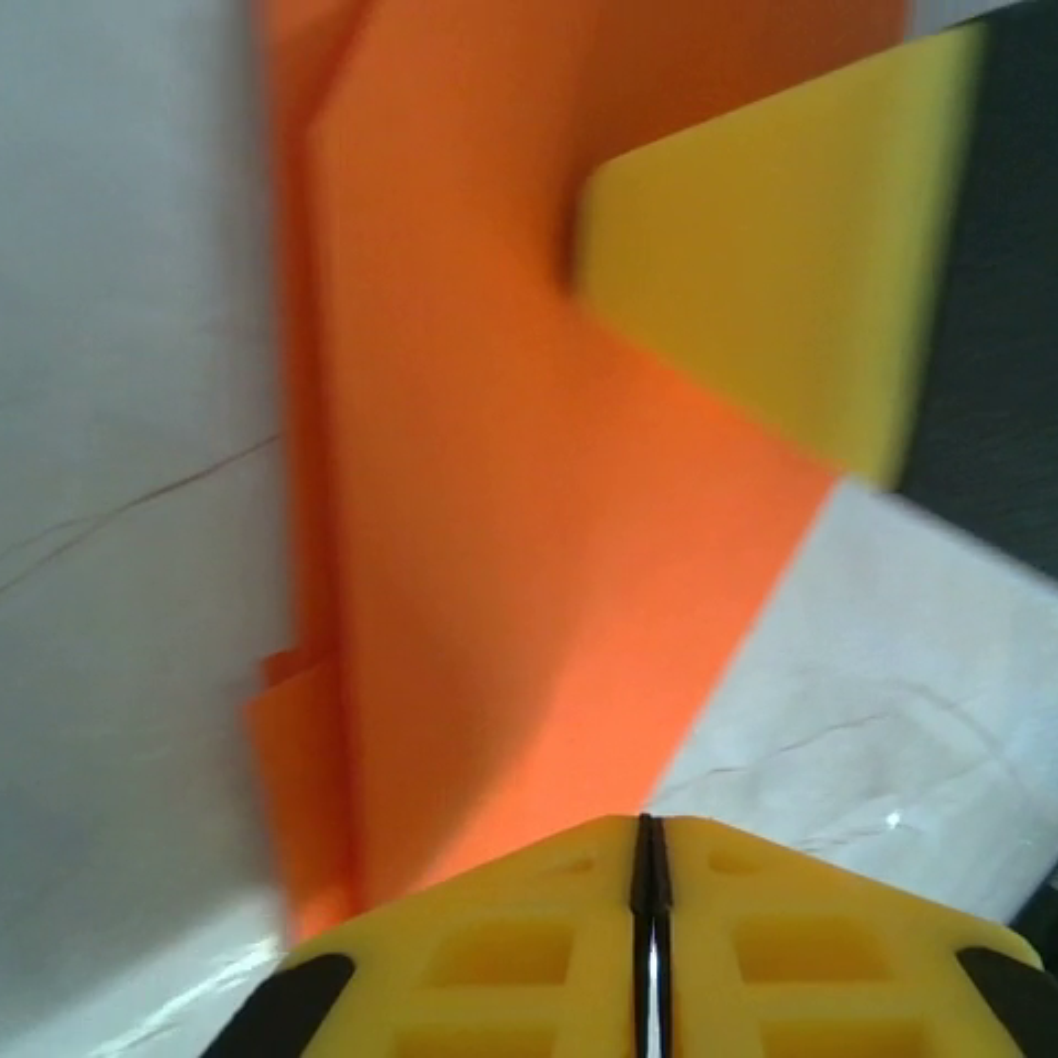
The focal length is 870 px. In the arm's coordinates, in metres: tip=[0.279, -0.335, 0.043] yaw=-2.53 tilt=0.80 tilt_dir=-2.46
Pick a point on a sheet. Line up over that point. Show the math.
Sheet: at (523, 549)
Where the gripper would land: (508, 757)
Offset right in the image ≈ 0.004 m
Offset up in the image ≈ 0.028 m
Image right, in the arm's axes = (cos(yaw), sin(yaw)) = (cos(-2.53), sin(-2.53)) = (-0.819, -0.574)
Image up, in the arm's axes = (-sin(yaw), cos(yaw)) = (0.574, -0.819)
Move = offset right × image right + offset up × image up = 0.004 × (-0.819, -0.574) + 0.028 × (0.574, -0.819) = (0.013, -0.025) m
New position = tip + move = (0.279, -0.335) + (0.013, -0.025) = (0.292, -0.360) m
Distance to move = √(0.013² + (-0.025)²) = 0.028 m
Lined up already (within 0.02 m)? 0.028 ≥ 0.02, so no
